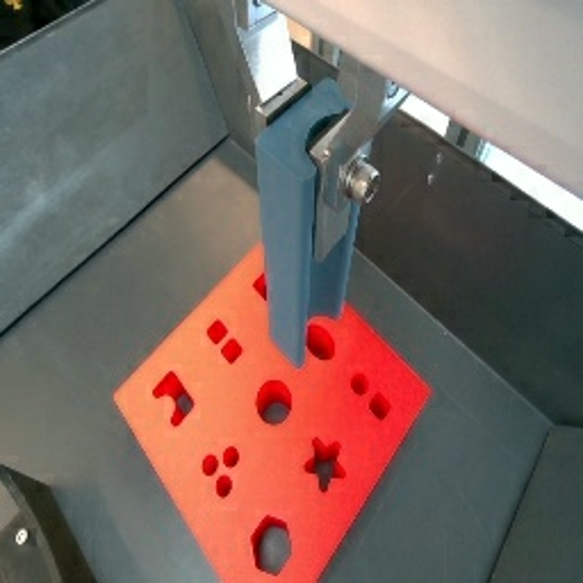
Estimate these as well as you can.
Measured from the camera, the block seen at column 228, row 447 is 0.336 m away.
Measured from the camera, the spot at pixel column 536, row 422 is 0.389 m away.
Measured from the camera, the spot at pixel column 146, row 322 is 0.450 m away.
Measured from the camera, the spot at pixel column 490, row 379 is 0.410 m away.
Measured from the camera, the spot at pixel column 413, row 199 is 0.380 m away.
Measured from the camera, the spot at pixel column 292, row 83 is 0.128 m away.
